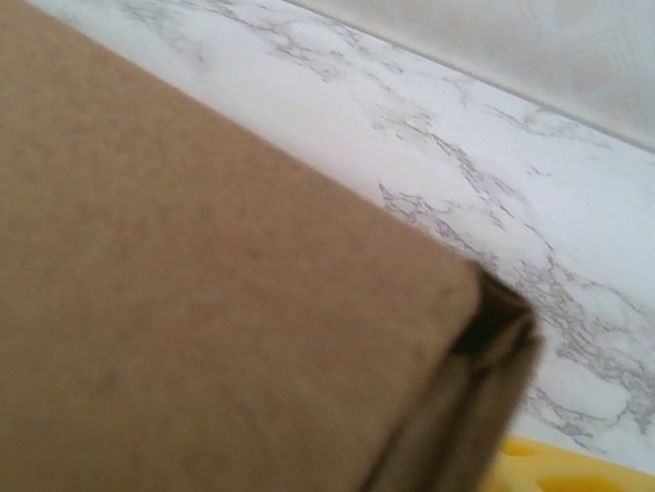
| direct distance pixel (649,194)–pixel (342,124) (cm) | 18.5 |
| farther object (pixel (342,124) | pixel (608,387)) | pixel (342,124) |
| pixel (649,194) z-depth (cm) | 29.2 |
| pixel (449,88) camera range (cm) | 32.3 |
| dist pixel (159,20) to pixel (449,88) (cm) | 19.5 |
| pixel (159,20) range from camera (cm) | 31.8 |
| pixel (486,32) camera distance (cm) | 34.3 |
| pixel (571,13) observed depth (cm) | 31.2 |
